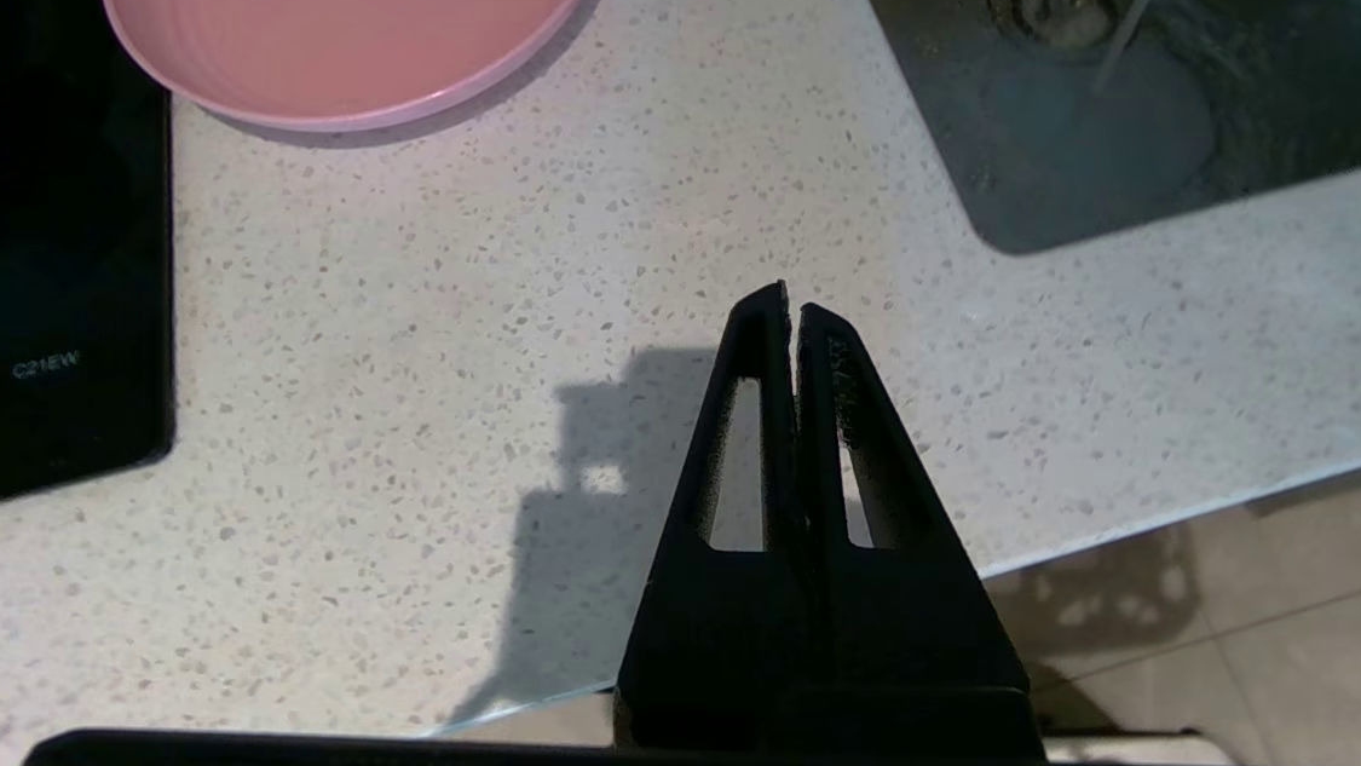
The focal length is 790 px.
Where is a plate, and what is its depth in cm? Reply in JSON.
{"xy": [349, 6], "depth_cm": 33.0}
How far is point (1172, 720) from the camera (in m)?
0.942
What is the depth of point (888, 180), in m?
0.295
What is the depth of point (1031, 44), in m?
0.600
